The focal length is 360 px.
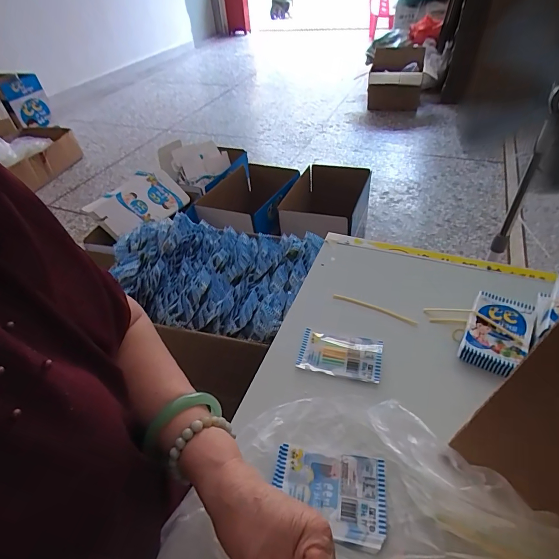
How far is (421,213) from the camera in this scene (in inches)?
71.51

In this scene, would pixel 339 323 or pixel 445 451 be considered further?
pixel 339 323

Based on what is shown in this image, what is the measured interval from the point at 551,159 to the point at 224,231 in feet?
2.629

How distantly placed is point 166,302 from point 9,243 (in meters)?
0.454

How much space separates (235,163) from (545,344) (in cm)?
128.3

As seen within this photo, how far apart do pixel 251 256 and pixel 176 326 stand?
0.217 meters

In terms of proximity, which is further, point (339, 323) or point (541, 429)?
point (339, 323)

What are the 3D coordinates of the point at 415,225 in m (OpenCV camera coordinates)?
(0.667, -0.265, 1.751)

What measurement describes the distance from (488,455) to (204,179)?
1194mm

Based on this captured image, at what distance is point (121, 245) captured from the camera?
76.5cm

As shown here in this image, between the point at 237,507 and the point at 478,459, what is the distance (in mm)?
191

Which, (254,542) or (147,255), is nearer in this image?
(254,542)

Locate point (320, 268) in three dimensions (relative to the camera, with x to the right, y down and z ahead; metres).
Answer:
(0.069, -0.018, 0.607)

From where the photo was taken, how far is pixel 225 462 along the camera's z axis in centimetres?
28.2

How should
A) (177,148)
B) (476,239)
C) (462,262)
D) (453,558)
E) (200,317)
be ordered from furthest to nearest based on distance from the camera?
(476,239) → (177,148) → (200,317) → (462,262) → (453,558)

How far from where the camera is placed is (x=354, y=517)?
33.0 cm

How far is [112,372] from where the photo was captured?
0.292 m

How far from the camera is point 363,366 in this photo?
44.5 cm

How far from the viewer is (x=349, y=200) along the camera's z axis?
1202 millimetres

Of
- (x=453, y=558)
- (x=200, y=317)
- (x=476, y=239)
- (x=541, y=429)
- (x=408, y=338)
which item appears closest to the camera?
(x=541, y=429)

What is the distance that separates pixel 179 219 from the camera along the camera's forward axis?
33.24 inches

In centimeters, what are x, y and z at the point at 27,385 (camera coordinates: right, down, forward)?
(-14.5, 6.1, 20.6)

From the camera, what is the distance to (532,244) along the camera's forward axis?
1623 mm
